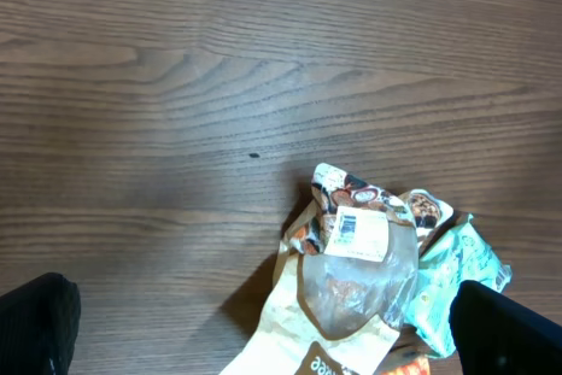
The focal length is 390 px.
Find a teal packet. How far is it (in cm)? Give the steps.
Position in the image: (460, 259)
Endpoints: (417, 329), (485, 243)
Apparent size = sqrt((485 - 417)^2 + (329 - 243)^2) = 110 px
Physical size ≈ 9.9 cm
Depth = focal length * physical size / apparent size = 390 * 9.9 / 110 = 35.1 cm
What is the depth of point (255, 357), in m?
0.26
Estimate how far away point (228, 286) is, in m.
0.32
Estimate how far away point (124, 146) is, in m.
0.30
